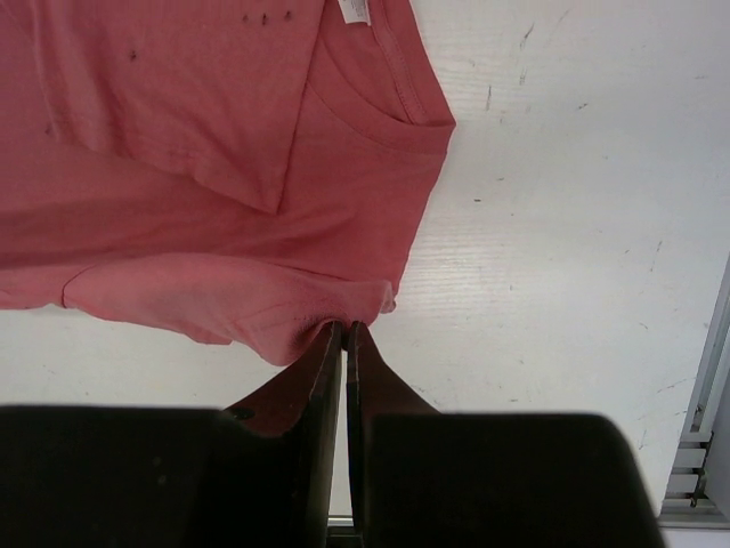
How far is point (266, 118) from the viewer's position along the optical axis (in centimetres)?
30.3

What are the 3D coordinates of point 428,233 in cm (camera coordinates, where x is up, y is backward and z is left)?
(3.5, -33.3, -4.7)

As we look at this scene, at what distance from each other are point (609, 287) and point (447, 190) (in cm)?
14.9

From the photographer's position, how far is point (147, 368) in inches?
14.89

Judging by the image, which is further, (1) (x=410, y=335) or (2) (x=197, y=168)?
(1) (x=410, y=335)

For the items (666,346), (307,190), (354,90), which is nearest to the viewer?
(354,90)

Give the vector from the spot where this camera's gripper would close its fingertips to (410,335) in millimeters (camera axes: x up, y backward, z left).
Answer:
(-27, -212, -42)

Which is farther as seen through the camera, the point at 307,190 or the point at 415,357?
the point at 415,357

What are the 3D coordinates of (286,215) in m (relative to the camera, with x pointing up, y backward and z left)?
(0.048, -0.326, 0.057)

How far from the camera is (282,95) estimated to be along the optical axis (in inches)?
11.72

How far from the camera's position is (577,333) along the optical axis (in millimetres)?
358

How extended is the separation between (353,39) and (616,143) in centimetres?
19.3

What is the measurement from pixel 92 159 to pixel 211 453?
1.160 ft

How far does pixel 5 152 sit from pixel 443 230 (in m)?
0.321

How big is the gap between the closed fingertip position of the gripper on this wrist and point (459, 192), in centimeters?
20.4

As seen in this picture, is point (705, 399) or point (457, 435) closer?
point (457, 435)

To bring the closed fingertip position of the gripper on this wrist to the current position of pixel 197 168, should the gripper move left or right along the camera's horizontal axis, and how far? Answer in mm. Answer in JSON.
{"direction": "left", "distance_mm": 109}

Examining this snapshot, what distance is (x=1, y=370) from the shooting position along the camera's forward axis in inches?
15.02

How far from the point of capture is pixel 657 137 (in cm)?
30.6

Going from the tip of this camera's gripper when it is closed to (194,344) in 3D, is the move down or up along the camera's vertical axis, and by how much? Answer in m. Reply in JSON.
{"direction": "down", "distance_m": 0.036}

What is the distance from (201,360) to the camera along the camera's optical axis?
37.4 cm

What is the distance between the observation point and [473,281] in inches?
13.58

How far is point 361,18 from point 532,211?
0.576 feet

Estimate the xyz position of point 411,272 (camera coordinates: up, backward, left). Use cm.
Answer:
(0.7, -34.3, -3.5)

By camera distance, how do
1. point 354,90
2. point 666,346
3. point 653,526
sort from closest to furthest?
point 653,526
point 354,90
point 666,346

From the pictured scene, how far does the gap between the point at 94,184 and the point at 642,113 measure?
0.390m

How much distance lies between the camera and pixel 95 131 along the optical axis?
30.0 centimetres
